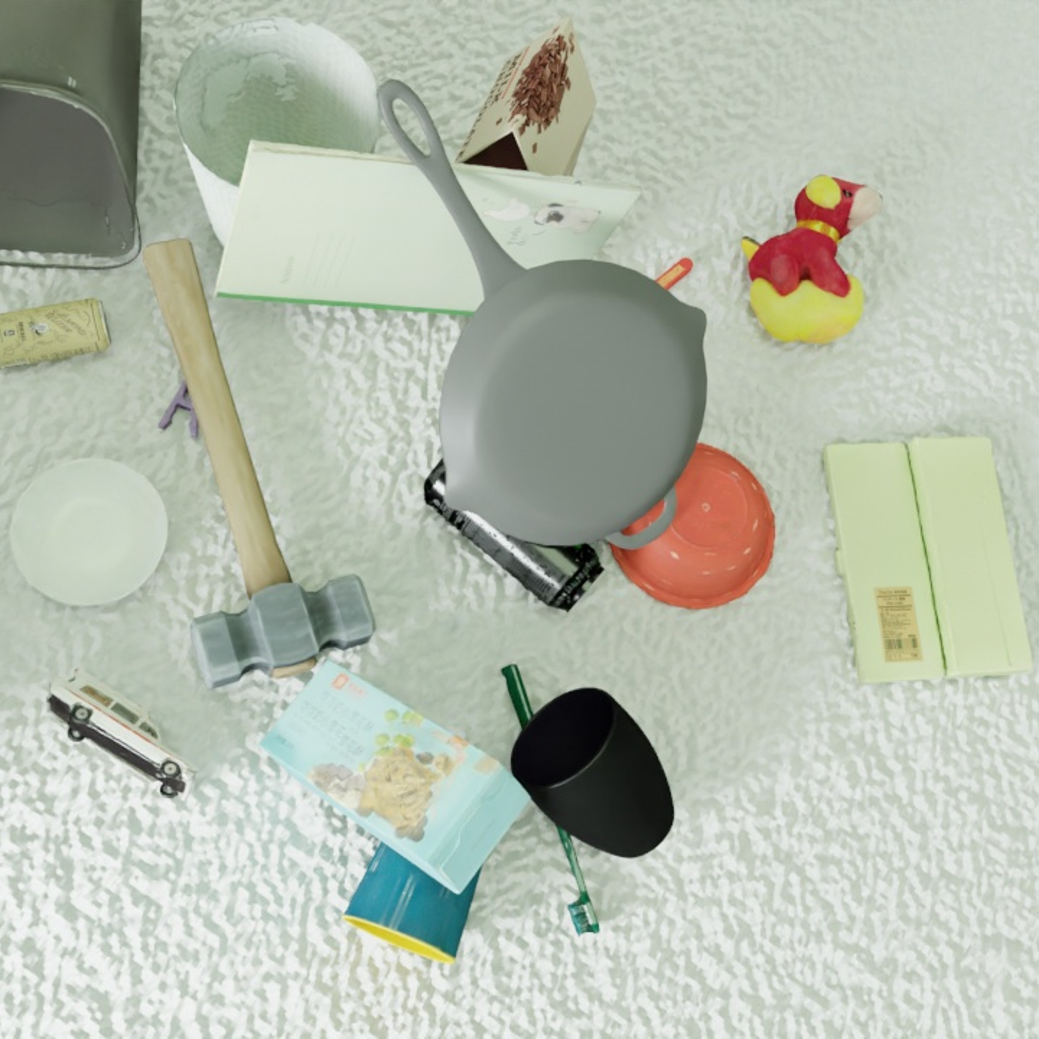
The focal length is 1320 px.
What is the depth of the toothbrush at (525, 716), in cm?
90.8
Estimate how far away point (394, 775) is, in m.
0.809
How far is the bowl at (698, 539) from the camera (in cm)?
96.5
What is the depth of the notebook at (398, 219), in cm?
89.5
